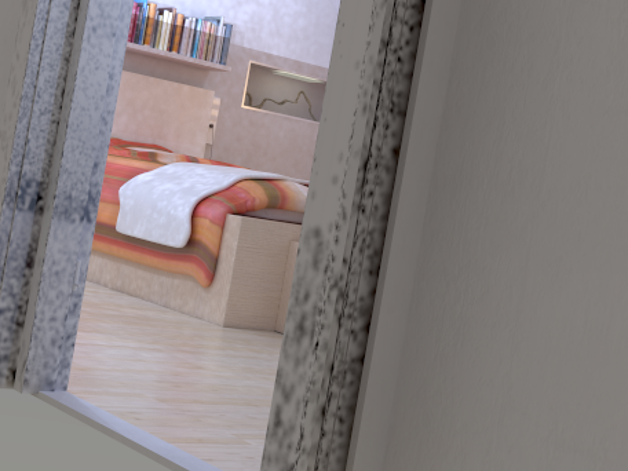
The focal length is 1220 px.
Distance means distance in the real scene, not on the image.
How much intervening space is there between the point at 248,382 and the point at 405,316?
1.29 meters

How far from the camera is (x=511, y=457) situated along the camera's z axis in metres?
1.50

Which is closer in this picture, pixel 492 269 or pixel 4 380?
pixel 492 269

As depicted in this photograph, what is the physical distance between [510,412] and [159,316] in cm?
250

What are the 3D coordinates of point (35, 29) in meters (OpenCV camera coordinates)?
(-0.53, -0.39, 2.26)

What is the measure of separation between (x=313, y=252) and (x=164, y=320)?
2323 mm

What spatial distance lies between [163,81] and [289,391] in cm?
566

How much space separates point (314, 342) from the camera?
5.04 feet

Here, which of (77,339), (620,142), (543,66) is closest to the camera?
(620,142)

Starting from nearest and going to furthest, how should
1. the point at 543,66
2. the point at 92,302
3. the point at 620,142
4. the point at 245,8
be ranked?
the point at 620,142, the point at 543,66, the point at 92,302, the point at 245,8

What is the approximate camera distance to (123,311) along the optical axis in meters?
3.84

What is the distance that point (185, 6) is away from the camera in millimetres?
7198

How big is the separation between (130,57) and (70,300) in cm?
483

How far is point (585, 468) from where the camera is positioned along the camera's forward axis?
4.66 ft

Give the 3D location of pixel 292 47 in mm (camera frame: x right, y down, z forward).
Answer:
(-136, -1197, 7739)

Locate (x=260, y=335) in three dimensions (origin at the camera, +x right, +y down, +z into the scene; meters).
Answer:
(-0.17, 0.32, 3.88)

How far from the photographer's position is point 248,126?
761cm

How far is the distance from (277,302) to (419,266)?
2.41 m

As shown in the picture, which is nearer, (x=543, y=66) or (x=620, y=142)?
(x=620, y=142)

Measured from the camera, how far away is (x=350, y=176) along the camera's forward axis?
153 cm

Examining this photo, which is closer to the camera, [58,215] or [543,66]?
[543,66]

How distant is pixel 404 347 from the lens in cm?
166

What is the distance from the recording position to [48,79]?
7.50 feet
